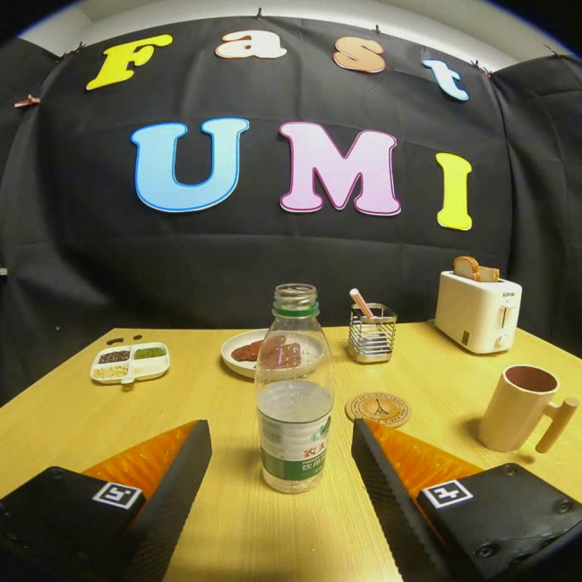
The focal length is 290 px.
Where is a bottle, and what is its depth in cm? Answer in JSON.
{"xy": [294, 359], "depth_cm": 18.7}
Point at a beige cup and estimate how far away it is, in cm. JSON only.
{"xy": [525, 390], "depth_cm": 21.7}
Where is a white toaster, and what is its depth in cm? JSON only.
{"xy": [477, 305], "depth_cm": 51.9}
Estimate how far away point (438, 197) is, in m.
0.802
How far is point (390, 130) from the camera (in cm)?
72.7
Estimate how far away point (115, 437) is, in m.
0.280
